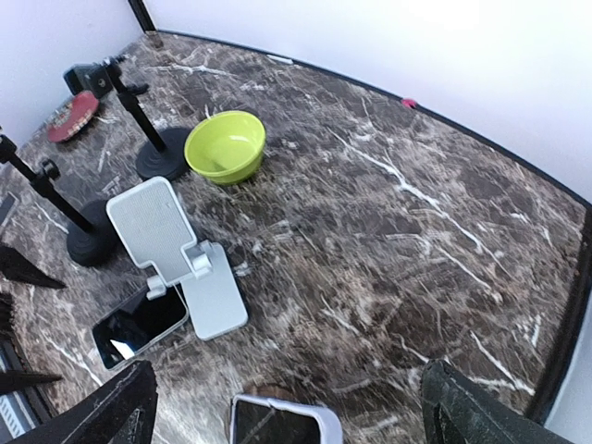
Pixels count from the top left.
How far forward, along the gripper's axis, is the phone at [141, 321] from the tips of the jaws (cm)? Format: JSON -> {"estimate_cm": 20.7}
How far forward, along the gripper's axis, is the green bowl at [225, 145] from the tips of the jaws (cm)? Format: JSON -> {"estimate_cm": 40.0}
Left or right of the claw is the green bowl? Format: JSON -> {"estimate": "left"}
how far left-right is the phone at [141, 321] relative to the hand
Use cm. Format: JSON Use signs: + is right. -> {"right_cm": -18.5}
